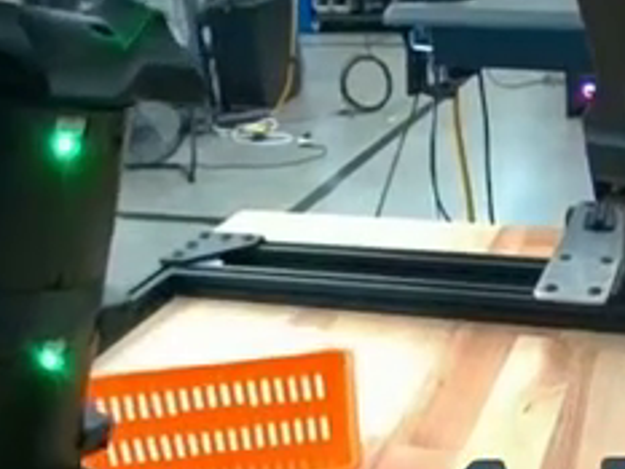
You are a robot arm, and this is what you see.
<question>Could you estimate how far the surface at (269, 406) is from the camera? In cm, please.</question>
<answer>47.1 cm</answer>
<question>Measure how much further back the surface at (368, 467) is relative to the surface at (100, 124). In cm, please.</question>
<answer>23.4 cm</answer>
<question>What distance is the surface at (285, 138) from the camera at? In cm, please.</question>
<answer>452.4 cm</answer>
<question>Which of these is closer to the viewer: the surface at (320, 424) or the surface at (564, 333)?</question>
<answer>the surface at (320, 424)</answer>
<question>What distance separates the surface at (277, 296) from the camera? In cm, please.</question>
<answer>67.4 cm</answer>
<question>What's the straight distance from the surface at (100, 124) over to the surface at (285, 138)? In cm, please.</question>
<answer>431.6 cm</answer>
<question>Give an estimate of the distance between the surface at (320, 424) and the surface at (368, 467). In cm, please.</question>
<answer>3.5 cm</answer>
